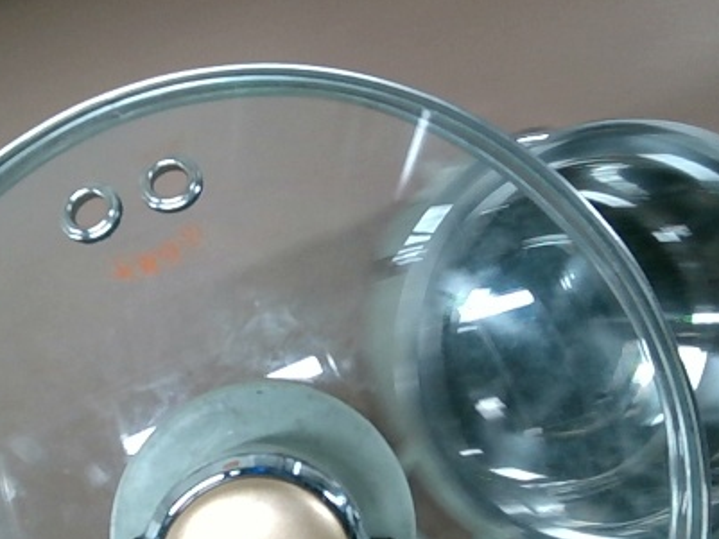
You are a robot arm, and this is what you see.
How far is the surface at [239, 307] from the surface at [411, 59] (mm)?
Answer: 337 mm
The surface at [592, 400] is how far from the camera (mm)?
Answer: 231 mm
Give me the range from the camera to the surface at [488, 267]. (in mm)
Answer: 235 mm
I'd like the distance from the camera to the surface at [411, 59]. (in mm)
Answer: 502 mm
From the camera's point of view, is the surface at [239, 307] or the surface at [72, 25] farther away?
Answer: the surface at [72, 25]
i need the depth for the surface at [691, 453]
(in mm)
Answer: 200 mm
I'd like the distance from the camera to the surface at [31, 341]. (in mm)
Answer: 201 mm
